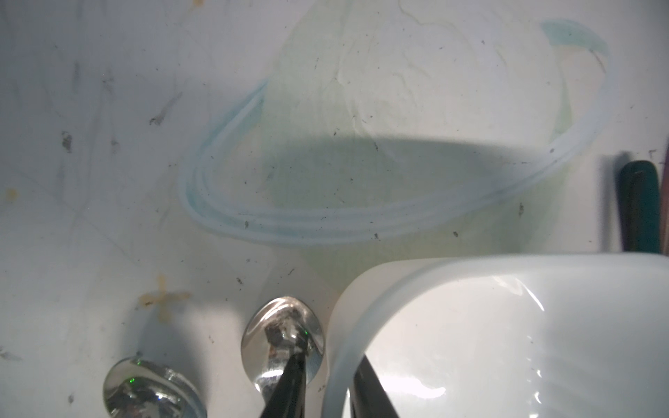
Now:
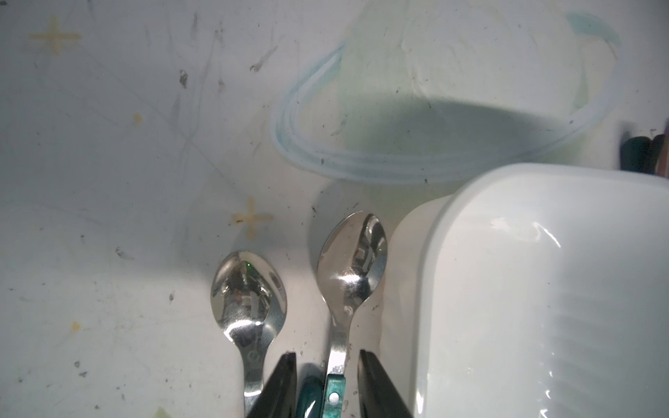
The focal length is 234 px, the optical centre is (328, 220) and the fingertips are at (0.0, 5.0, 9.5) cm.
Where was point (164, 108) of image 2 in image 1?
[45, 178]
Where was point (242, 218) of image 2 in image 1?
[152, 299]
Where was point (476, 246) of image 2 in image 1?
[442, 308]
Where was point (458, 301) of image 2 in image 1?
[422, 375]
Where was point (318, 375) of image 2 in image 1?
out of view
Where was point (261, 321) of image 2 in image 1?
out of view
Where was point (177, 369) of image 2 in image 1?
out of view
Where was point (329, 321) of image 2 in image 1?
[263, 410]
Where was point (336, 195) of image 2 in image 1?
[266, 263]
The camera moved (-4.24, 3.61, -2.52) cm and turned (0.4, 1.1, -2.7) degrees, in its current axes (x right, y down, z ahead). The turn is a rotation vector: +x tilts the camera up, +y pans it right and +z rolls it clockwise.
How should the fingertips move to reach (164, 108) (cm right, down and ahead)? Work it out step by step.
Same point in image 1: (45, 178)
Lens distortion: small
Corrected for the turn = (45, 178) rotated by (-0.4, -1.1, 2.7) degrees = (36, 165)
Shift in x = 36 - 164 = -128 px
Pixels from centre = 36 - 328 = -292 px
Depth = (focal length * move right - pixels from centre * move ahead) / shift = (234 * (-4.24) - (-292) * (-2.52)) / (-128) = (-992.16 - 735.84) / (-128) = -1728 / (-128) = 13.5 cm
Right of the camera ~ -9.4 cm
Down from the camera ~ -6.1 cm
From the fingertips = (right, down, depth) - fingertips = (-9.4, -6.1, 13.5) - (0.0, 5.0, 9.5) = (-9.4, -11.1, 4.0) cm
Would closing now pinch that exact spot? no
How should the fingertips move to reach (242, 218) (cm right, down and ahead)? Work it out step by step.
Same point in image 1: (152, 299)
Lens distortion: small
Corrected for the turn = (152, 299) rotated by (-0.4, -1.1, 2.7) degrees = (141, 293)
Shift in x = 141 - 242 = -101 px
Pixels from centre = 141 - 328 = -187 px
Depth = (focal length * move right - pixels from centre * move ahead) / shift = (234 * (-4.24) - (-187) * (-2.52)) / (-101) = (-992.16 - 471.24) / (-101) = -1463.4 / (-101) = 14.5 cm
Right of the camera = (x - centre x) * depth / focal length = (242 - 328) * 14.5 / 234 = -5.3 cm
Down from the camera = (y - centre y) * depth / focal length = (218 - 220) * 14.5 / 234 = -0.1 cm
From the fingertips = (right, down, depth) - fingertips = (-5.3, -0.1, 14.5) - (0.0, 5.0, 9.5) = (-5.3, -5.1, 5.0) cm
Would closing now pinch that exact spot? no
